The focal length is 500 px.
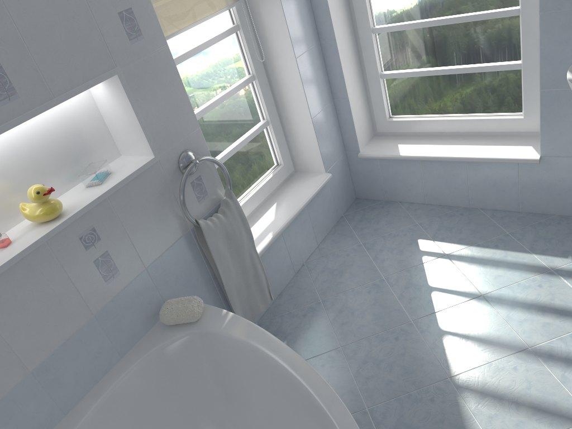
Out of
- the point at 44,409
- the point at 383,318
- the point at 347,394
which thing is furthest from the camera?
the point at 383,318

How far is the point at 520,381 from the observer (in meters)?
1.79

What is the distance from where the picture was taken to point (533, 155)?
2398 mm

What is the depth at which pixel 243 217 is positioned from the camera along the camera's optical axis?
2154 millimetres

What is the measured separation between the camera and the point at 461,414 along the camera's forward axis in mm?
1750

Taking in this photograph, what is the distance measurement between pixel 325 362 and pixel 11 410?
1.17m

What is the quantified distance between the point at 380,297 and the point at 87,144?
4.74 feet

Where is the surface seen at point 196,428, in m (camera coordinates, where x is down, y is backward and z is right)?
(0.79, -1.83, -0.33)

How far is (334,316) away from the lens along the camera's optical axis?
7.63ft

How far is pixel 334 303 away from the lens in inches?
94.6

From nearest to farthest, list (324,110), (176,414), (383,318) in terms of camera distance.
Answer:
(176,414)
(383,318)
(324,110)

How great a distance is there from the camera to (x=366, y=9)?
2.62 m

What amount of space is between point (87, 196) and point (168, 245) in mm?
377

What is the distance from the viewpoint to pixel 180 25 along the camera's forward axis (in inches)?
82.4

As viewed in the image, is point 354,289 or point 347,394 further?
point 354,289

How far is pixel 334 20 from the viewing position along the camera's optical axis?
2.56 m

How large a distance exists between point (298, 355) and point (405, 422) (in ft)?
1.73

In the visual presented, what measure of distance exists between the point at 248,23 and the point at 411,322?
1625 millimetres

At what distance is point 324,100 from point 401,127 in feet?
1.68

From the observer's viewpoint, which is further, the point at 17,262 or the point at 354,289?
the point at 354,289

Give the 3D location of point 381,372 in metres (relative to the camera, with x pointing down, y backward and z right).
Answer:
(0.64, -1.99, 0.38)

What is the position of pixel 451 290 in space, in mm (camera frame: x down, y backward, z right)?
(348, -2260, 756)

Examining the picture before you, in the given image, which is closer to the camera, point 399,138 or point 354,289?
point 354,289
